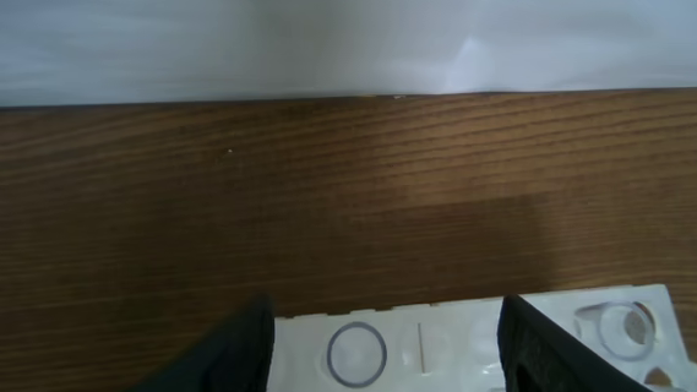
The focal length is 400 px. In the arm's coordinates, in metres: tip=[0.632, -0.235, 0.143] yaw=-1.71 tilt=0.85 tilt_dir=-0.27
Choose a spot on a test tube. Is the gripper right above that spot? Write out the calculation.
Test tube: pixel (357, 352)
Where the gripper would land: (372, 322)
Error right in the image: about -0.005 m
Error up in the image: about -0.010 m
Image right, in the arm's axes = (cos(yaw), sin(yaw)) = (cos(-1.71), sin(-1.71)) = (-0.139, -0.990)
Image up, in the arm's axes = (-sin(yaw), cos(yaw)) = (0.990, -0.139)
Move = error right * image right + error up * image up = -0.005 * (-0.139, -0.990) + (-0.010) * (0.990, -0.139) = (-0.009, 0.006) m
New position = tip + move = (0.632, -0.235) + (-0.009, 0.006) = (0.623, -0.229) m
Length of the move = sqrt((-0.009)^2 + 0.006^2) = 0.011 m
Lined up (within 0.02 m)? 0.011 < 0.02, so yes
